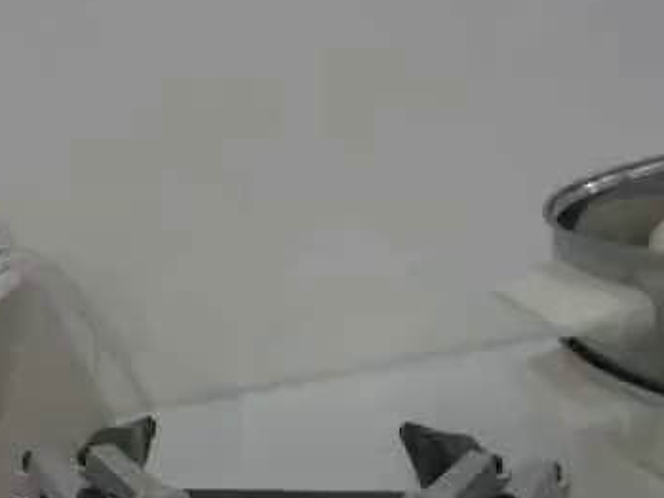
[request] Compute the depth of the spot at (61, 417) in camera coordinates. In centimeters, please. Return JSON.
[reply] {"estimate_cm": 74.2}
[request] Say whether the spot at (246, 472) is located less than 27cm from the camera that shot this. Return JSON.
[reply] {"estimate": false}
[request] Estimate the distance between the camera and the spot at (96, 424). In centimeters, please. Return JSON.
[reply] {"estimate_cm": 74.4}
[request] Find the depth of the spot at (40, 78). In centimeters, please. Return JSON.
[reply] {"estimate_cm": 67.6}
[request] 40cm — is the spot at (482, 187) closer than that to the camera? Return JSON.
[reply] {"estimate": false}
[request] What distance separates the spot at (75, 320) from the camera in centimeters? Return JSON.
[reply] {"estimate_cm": 72.2}
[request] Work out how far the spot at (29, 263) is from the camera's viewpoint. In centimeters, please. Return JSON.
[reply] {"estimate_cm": 70.7}
